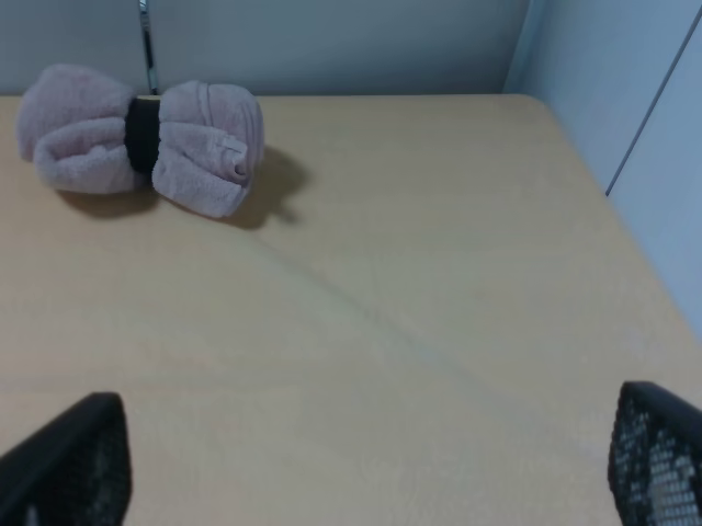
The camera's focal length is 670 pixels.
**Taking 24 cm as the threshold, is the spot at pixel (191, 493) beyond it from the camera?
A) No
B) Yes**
B

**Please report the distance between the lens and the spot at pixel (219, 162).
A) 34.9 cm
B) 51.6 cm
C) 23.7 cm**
B

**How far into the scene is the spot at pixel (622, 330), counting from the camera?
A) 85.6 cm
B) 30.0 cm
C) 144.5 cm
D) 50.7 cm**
D

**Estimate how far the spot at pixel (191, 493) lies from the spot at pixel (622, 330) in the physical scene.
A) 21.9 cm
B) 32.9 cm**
B

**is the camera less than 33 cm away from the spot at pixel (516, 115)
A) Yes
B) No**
B

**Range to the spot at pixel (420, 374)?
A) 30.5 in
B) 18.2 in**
B

